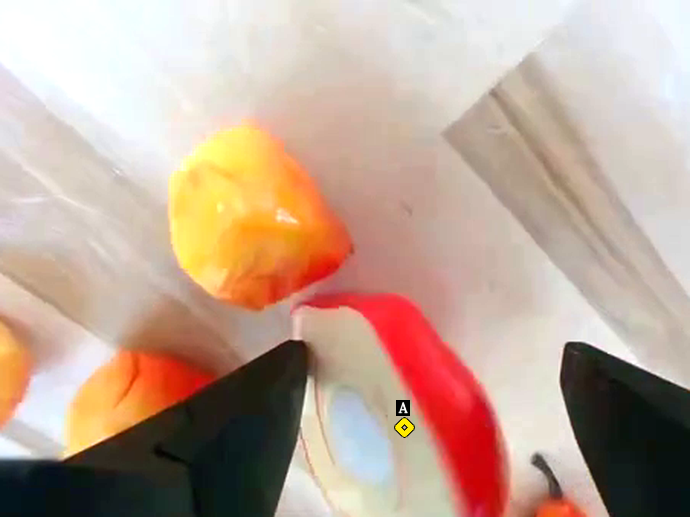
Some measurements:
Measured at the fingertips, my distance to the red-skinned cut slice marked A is two centimetres.
